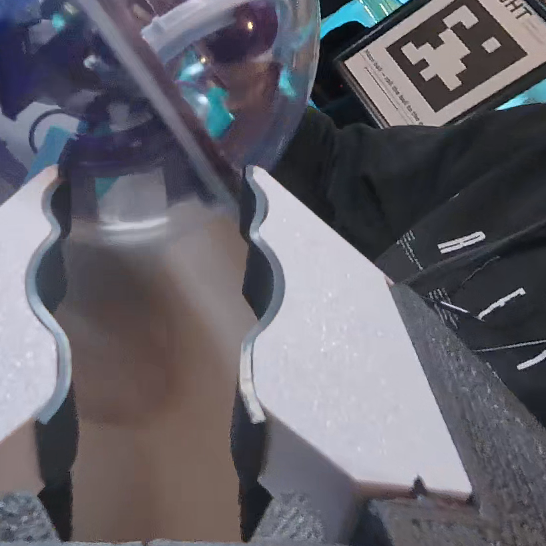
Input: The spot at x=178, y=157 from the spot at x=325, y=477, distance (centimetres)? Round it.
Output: 9 cm
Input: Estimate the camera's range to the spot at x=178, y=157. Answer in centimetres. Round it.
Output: 14 cm
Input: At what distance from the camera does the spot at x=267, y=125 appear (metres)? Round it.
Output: 0.16 m
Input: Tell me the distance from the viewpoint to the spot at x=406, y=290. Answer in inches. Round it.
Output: 4 in
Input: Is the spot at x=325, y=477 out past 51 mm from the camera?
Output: Yes
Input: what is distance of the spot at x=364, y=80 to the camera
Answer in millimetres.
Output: 981 mm
